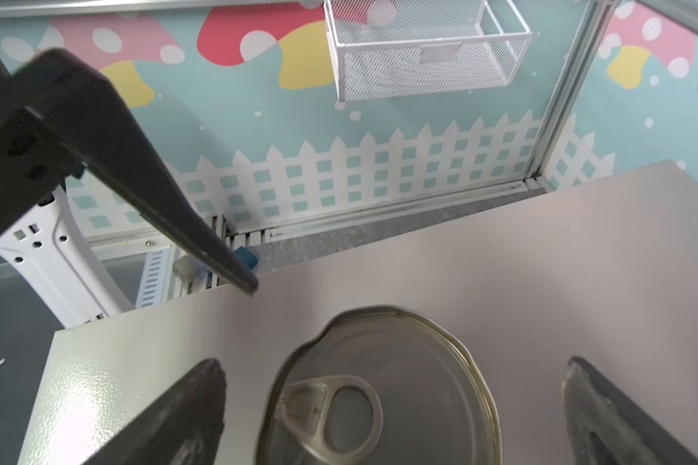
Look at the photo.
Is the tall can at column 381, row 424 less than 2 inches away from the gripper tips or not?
Yes.

